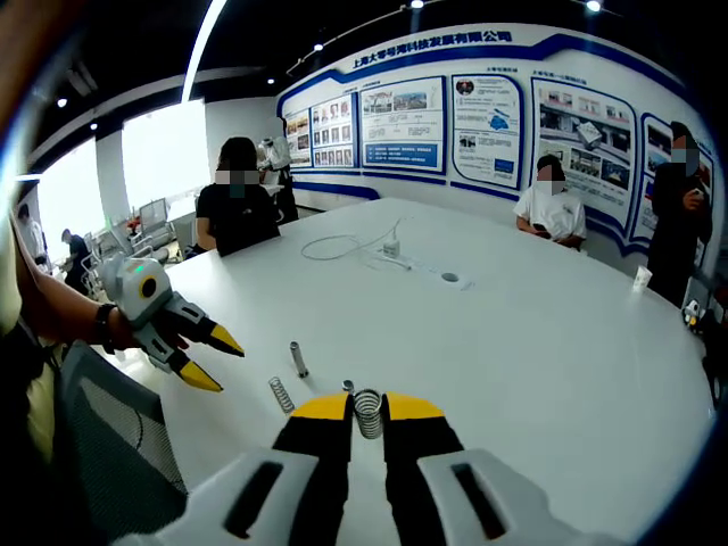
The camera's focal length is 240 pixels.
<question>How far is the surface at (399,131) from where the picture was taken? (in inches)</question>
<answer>It's about 88.7 inches away.</answer>
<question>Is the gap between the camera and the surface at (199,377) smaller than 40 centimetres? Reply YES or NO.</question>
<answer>YES.</answer>
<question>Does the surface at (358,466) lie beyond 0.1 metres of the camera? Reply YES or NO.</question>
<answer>YES.</answer>
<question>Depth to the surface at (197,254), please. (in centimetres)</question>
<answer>Estimated at 111.3 centimetres.</answer>
